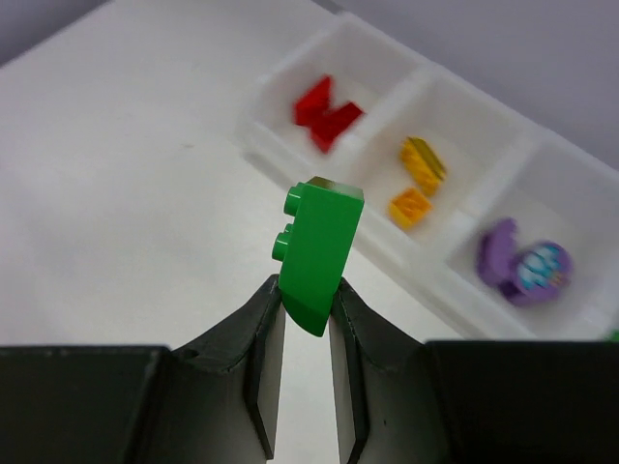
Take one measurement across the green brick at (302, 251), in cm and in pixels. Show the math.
Actual span ≈ 2.4 cm
Edges: (274, 243), (345, 264)
Span in pixels = √((345 - 274)² + (264 - 243)²) = 74 px
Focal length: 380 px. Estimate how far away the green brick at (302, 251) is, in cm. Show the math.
Distance from the camera = focal length · actual span / span in pixels = 380 · 2.4 / 74 = 12.3 cm
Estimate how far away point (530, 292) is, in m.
0.336
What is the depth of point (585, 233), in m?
0.384
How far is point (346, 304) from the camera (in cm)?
10.9
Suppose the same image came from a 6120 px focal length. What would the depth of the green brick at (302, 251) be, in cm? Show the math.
Distance from the camera = focal length · actual span / span in pixels = 6120 · 2.4 / 74 = 198.5 cm
